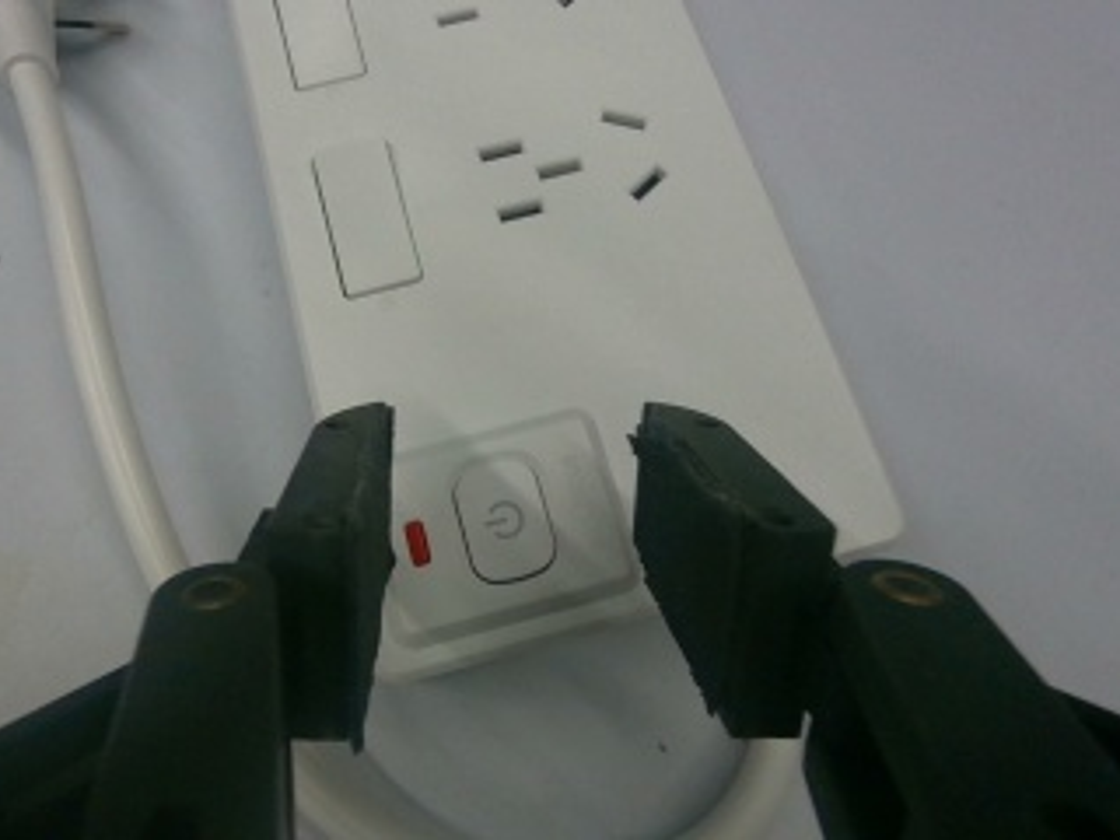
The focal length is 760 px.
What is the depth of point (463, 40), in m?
0.144
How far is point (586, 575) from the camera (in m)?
0.112
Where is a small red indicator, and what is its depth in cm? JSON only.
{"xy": [418, 540], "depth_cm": 11.4}
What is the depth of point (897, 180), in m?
0.159
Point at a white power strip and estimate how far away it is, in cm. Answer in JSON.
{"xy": [540, 271], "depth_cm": 12.9}
